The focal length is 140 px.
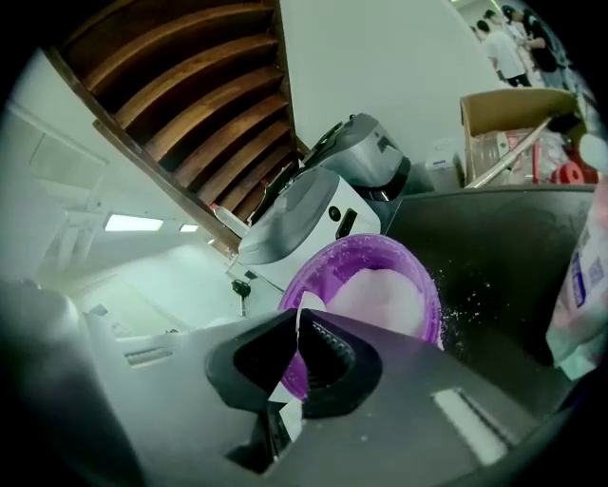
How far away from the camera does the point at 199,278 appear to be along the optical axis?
2.691m

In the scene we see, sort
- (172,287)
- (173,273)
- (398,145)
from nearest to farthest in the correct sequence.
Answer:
(398,145) → (172,287) → (173,273)

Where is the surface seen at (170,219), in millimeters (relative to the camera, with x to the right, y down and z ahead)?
(-2886, -435, 2505)

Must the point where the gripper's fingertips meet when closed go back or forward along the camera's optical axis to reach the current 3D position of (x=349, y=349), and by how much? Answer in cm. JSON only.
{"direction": "back", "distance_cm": 5.3}

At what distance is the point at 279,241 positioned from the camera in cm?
40.3

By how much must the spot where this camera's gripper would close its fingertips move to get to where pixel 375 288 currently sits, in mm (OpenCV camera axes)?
(103, 12, 63)

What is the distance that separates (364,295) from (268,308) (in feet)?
8.152

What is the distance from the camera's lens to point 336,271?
7.97 inches

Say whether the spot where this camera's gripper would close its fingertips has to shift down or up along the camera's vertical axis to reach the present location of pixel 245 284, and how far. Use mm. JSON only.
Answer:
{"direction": "down", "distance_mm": 1173}

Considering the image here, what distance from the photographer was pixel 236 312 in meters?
2.612

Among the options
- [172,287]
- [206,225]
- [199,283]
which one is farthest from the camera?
[199,283]

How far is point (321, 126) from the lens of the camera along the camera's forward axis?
3.759ft

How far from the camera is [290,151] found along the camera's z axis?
5.120 feet

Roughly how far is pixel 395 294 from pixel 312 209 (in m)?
0.329

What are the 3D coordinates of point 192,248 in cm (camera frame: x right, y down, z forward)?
(-313.7, 27.9, 355.2)

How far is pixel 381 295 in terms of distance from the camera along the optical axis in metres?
0.160

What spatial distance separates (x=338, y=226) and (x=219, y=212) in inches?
21.92

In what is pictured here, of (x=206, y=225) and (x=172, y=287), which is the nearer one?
(x=206, y=225)

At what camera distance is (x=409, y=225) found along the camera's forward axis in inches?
11.17

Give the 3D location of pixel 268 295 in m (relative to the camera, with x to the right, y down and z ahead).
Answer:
(-0.643, 1.089, 2.639)

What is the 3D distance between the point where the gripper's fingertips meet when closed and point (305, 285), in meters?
0.094

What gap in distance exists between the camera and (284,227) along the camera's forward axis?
40.1cm

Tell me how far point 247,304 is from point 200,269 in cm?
141.8

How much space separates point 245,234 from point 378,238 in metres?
0.638

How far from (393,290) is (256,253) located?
0.401 m

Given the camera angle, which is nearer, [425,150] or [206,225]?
[425,150]

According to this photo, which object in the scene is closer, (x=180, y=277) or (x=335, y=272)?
(x=335, y=272)
